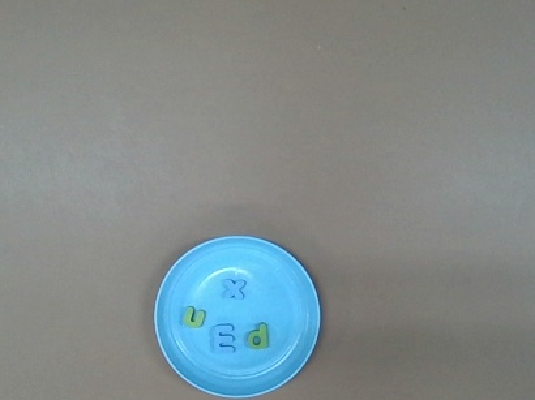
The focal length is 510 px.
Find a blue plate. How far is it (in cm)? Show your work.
Location: (236, 314)
Opposite edges: (154, 316), (319, 316)
Span in the image = 319 - 154 = 165 px
Real span ≈ 19.9 cm
Depth = focal length * real span / span in the image = 510 * 19.9 / 165 = 61.5 cm
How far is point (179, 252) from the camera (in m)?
0.624
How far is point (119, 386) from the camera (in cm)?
64.3
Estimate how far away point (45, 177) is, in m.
0.610
